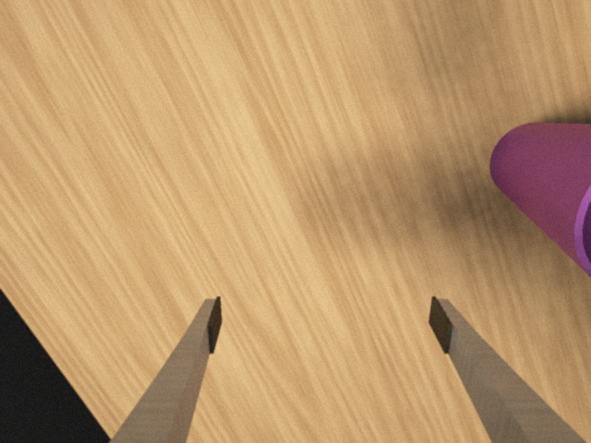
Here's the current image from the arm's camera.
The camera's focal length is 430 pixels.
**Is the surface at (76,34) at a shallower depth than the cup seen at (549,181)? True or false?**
False

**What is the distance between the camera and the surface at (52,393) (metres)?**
0.489

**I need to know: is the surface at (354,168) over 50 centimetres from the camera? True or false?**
False

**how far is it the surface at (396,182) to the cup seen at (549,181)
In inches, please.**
3.8

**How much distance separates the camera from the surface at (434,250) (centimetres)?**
28.2

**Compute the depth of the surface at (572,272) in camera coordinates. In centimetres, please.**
28.3

